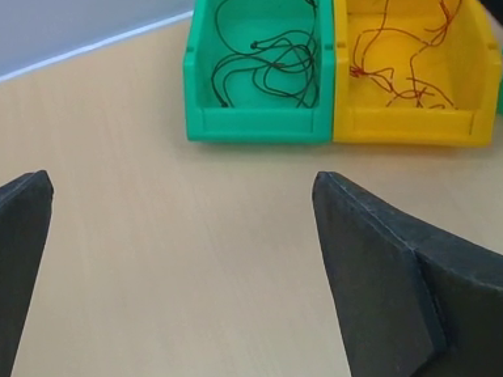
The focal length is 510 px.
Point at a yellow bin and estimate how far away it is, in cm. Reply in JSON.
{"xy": [400, 93], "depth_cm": 45.4}
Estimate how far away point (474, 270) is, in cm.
7.5
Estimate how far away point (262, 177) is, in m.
0.436
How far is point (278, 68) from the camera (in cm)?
49.6
